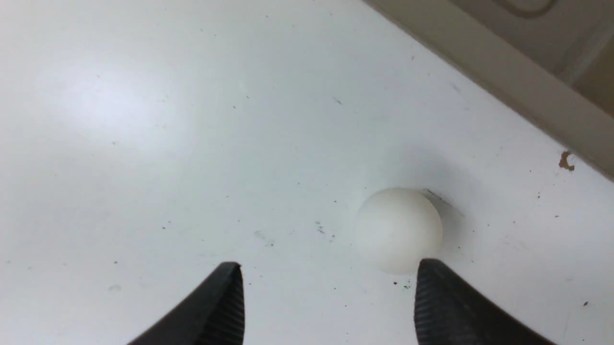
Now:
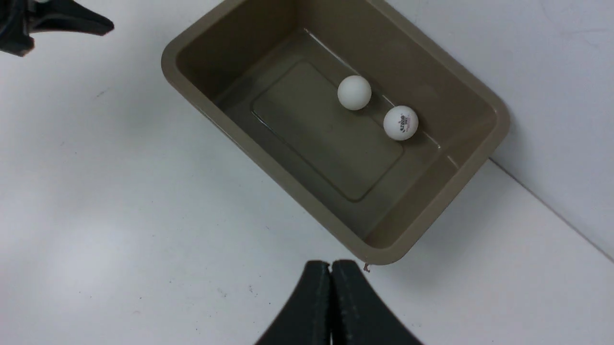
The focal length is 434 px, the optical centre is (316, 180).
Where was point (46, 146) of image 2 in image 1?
out of view
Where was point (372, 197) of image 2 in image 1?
out of view
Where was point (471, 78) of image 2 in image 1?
out of view
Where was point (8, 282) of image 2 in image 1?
out of view
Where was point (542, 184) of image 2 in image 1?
out of view
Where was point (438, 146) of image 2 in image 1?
out of view
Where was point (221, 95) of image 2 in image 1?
out of view
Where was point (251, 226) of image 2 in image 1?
[311, 97]
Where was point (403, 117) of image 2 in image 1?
out of view
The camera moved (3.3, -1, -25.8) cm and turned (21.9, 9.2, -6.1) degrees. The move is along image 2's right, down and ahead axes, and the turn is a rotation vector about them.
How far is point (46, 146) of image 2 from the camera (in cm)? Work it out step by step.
Match in image 1: out of view, so can't triangulate
Estimated depth: about 47.2 cm
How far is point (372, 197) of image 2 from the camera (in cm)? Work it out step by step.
Match in image 1: out of view, so can't triangulate
Estimated depth: about 50.5 cm
